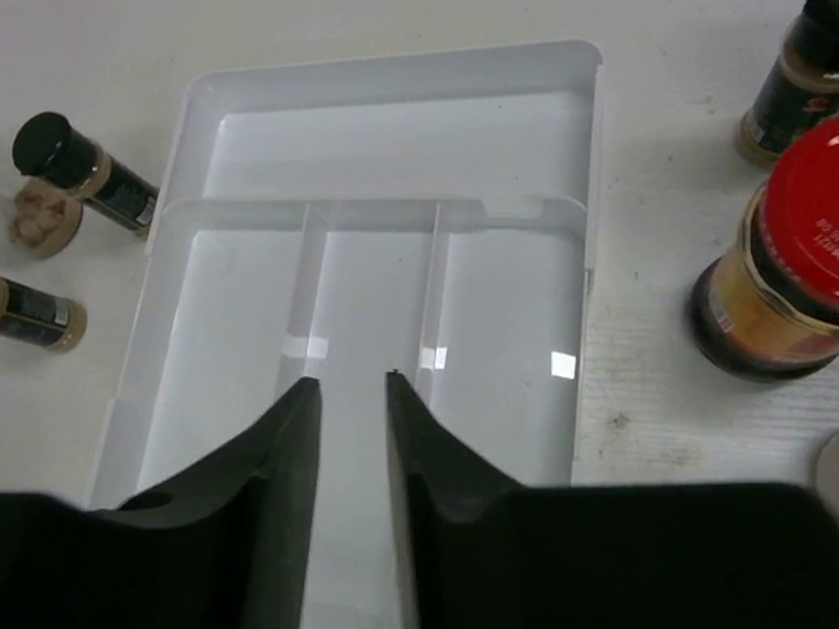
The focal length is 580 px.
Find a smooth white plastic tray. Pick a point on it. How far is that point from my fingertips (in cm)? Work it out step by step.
Where the fingertips would meet: at (351, 388), depth ≈ 14.9 cm
Smooth white plastic tray: at (371, 219), depth ≈ 35.4 cm
Ahead = object depth - fingertip depth = 35.4 - 14.9 = 20.5 cm
Right of the fingertips ≈ 0.5 cm
Down from the fingertips ≈ -7.7 cm
Distance = sqrt(ahead^2 + right^2 + down^2) = sqrt(20.5^2 + 0.5^2 + (-7.7)^2) = 21.9 cm
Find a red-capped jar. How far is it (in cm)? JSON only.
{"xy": [766, 304], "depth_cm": 19.9}
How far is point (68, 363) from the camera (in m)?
0.416
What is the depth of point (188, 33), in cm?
47.0
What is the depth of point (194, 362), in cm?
37.9
